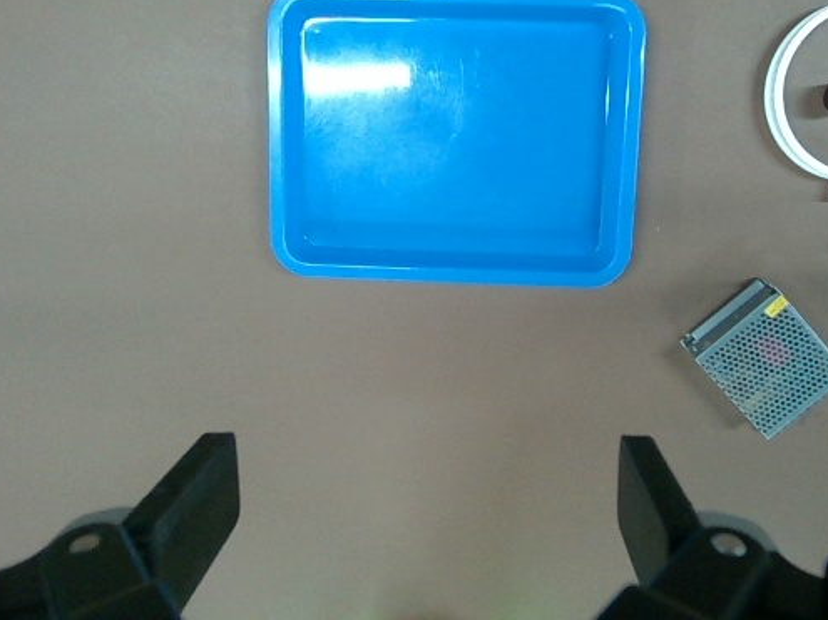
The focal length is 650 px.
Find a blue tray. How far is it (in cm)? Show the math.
Pixel: (454, 126)
Edges: (270, 127), (637, 140)
Size in pixels = √((637 − 270)² + (140 − 127)²) = 367 px
Physical size ≈ 33.4 cm
Distance = focal length × physical size / size in pixels = 650 × 33.4 / 367 = 59.2 cm
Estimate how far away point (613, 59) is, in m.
0.589
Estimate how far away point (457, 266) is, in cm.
61.2
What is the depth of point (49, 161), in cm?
62.6
